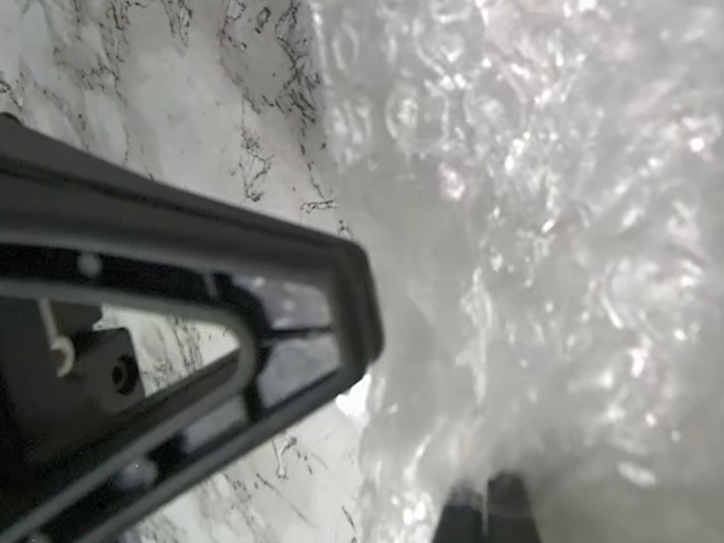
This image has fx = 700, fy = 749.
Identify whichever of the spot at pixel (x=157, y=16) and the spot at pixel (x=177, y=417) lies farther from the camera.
spot at pixel (x=157, y=16)
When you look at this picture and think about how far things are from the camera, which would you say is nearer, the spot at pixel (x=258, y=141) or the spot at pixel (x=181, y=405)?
spot at pixel (x=181, y=405)
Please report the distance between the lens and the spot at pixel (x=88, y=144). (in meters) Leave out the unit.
0.336
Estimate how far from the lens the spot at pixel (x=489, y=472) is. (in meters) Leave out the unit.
0.108
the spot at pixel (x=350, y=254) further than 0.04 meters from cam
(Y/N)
Y
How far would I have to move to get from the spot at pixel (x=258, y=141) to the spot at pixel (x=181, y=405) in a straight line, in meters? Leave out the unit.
0.146
